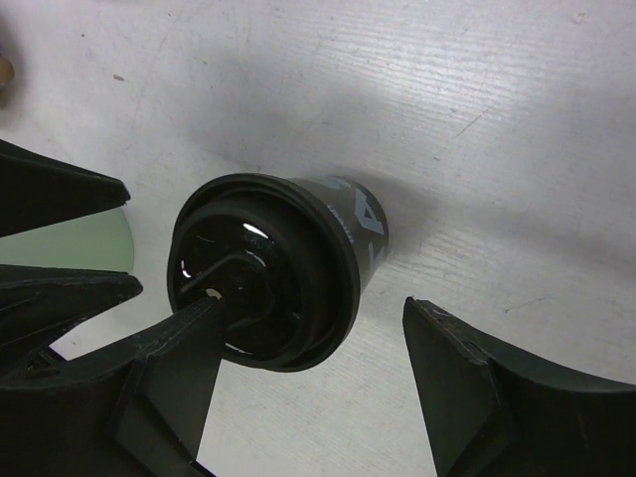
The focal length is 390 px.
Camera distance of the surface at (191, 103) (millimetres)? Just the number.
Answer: 279
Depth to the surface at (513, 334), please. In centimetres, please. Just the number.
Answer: 21.5
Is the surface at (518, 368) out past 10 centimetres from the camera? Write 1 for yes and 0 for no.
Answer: 0
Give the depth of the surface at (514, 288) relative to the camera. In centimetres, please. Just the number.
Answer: 20.9
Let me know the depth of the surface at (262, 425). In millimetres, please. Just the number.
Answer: 334
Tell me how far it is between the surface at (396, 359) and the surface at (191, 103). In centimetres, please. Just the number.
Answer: 22.6
